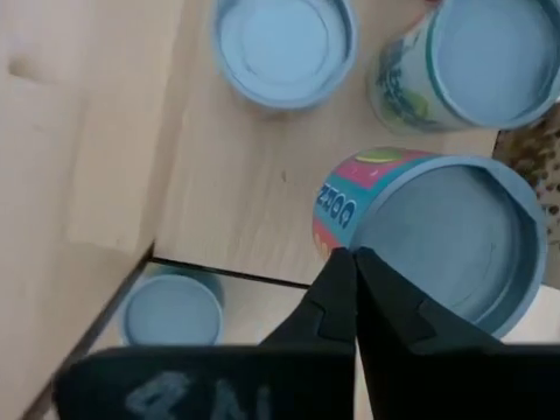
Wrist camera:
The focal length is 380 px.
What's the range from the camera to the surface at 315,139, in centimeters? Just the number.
21.2
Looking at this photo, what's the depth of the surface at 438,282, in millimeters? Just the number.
123
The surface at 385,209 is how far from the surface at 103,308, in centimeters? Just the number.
20.7
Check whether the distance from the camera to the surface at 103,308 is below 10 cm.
no
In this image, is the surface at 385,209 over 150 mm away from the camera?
no
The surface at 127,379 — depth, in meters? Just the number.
0.033
